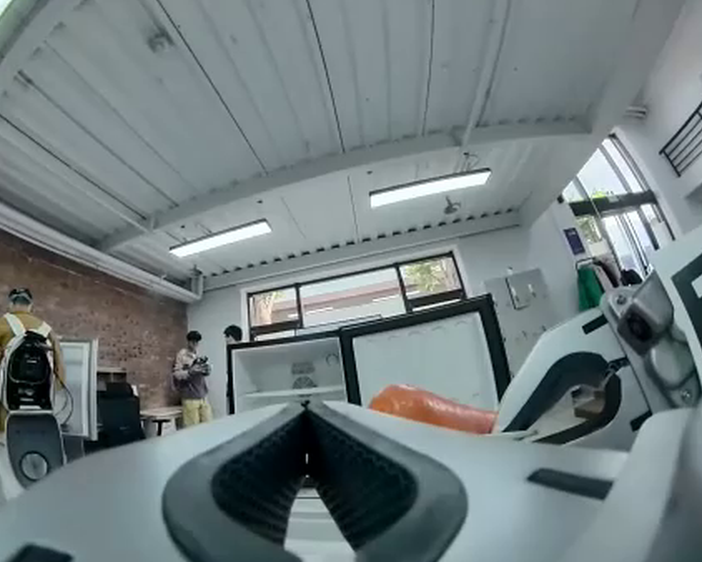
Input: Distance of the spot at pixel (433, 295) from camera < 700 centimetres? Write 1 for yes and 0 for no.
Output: 1
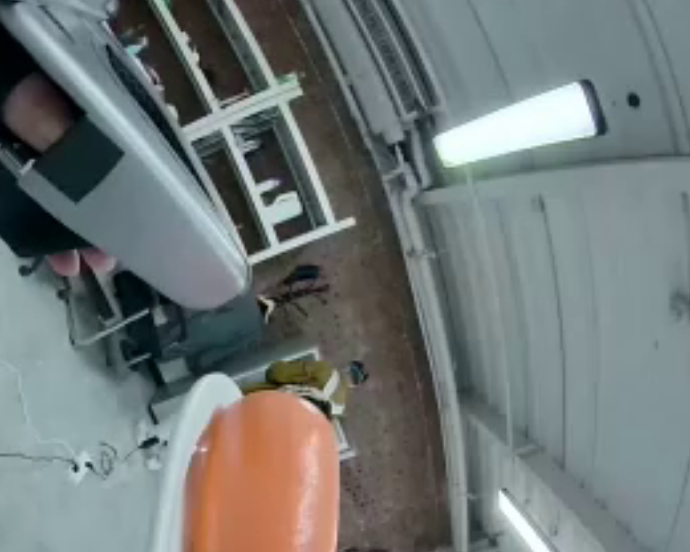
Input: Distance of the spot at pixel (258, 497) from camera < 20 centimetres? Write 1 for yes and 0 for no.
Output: 1
